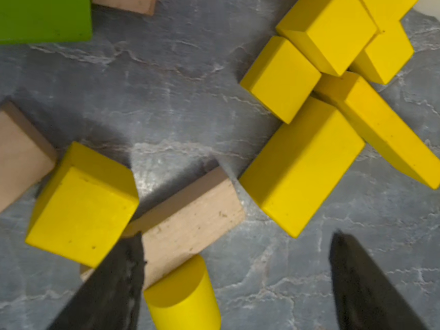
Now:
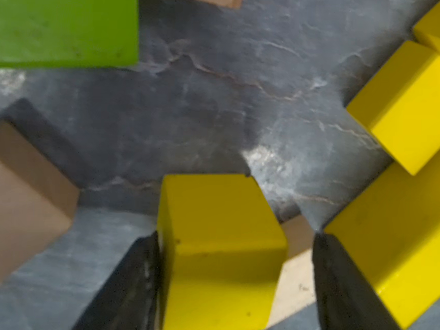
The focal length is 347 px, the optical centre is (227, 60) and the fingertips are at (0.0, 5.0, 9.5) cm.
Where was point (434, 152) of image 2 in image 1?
[299, 107]
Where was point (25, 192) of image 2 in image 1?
[25, 141]
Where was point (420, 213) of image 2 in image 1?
[292, 147]
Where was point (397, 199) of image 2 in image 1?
[280, 144]
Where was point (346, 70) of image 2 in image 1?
[236, 58]
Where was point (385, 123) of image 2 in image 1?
[259, 86]
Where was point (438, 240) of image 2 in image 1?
[304, 161]
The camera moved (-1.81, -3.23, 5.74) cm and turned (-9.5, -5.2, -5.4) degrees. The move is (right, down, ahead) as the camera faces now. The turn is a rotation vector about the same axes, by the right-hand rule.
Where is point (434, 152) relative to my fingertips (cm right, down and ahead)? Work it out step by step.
In image 1: (299, 107)
Lens distortion: small
Without the rotation = (299, 107) rotated by (9.5, 5.2, 5.4) degrees = (330, 58)
Shift in x = 330 - 434 = -104 px
Pixels from centre = 330 - 227 = 103 px
Depth = (focal length * move right - pixels from centre * move ahead) / shift = (347 * (-1.81) - 103 * 5.74) / (-104) = (-628.07 - 591.22) / (-104) = -1219.29 / (-104) = 11.7 cm
Right of the camera ~ 7.0 cm
Down from the camera ~ 2.9 cm
Offset = (right, down, depth) - fingertips = (7.0, 2.9, 11.7) - (0.0, 5.0, 9.5) = (7.0, -2.1, 2.2) cm
If I closed now, would that point be between the fingertips? no
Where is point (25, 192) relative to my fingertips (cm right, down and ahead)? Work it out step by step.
In image 1: (25, 141)
Lens distortion: small
Without the rotation = (25, 141) rotated by (9.5, 5.2, 5.4) degrees = (65, 63)
Shift in y = 63 - 192 = -129 px
Pixels from centre = 63 - 60 = 3 px
Depth = (focal length * move down - pixels from centre * move ahead) / shift = (347 * (-3.23) - 3 * 5.74) / (-129) = (-1120.81 - 17.22) / (-129) = -1138.03 / (-129) = 8.8 cm
Right of the camera ~ -5.2 cm
Down from the camera ~ 3.2 cm
Offset = (right, down, depth) - fingertips = (-5.2, 3.2, 8.8) - (0.0, 5.0, 9.5) = (-5.2, -1.8, -0.7) cm
If I closed now, would that point be between the fingertips? no
